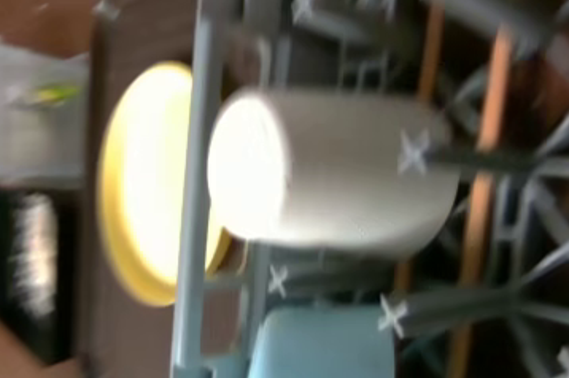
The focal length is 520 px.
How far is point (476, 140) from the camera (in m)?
0.212
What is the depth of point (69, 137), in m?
0.557
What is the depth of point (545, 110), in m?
0.206
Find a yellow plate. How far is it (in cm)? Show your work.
Location: (140, 189)
Opposite edges: (132, 294), (150, 68)
Size in the image = √((150 - 132)² + (294 - 68)²) = 227 px
True size ≈ 19.0 cm
Depth = focal length · true size / size in the image = 520 · 19.0 / 227 = 43.5 cm
